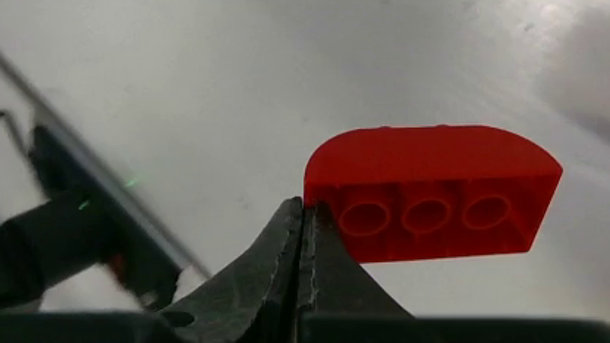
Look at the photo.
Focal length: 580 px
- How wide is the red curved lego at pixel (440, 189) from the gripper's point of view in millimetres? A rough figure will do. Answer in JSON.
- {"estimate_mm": 33}
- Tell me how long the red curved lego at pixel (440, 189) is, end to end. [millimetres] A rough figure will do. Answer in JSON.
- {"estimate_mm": 61}
